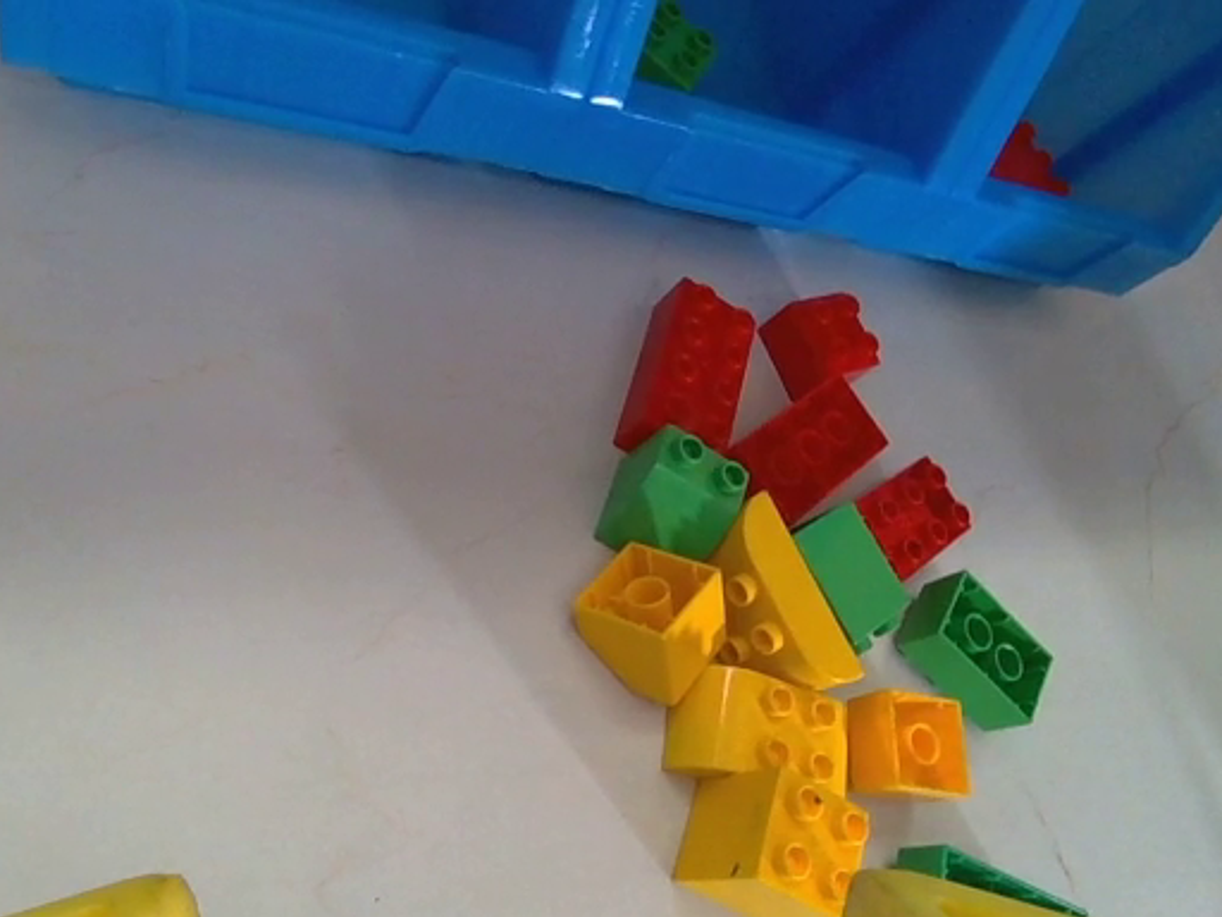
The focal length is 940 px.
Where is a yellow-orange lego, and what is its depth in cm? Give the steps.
Pixel: (650, 614)
Edges: (604, 569), (710, 661)
Size in the image = √((710 − 604)² + (661 − 569)²) = 140 px
True size ≈ 4.1 cm
Distance = focal length × true size / size in the image = 940 × 4.1 / 140 = 27.5 cm
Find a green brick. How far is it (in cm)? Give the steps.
Pixel: (958, 634)
Edges: (919, 597), (1035, 714)
Size in the image = √((1035 − 919)² + (714 − 597)²) = 165 px
True size ≈ 5.5 cm
Distance = focal length × true size / size in the image = 940 × 5.5 / 165 = 31.3 cm
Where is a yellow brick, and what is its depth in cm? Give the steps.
Pixel: (738, 722)
Edges: (670, 716), (845, 738)
Size in the image = √((845 − 670)² + (738 − 716)²) = 176 px
True size ≈ 5.5 cm
Distance = focal length × true size / size in the image = 940 × 5.5 / 176 = 29.4 cm
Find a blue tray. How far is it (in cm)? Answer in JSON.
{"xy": [442, 72], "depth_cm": 25.6}
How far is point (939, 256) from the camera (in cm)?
37.6
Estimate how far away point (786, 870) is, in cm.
23.6
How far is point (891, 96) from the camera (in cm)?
34.4
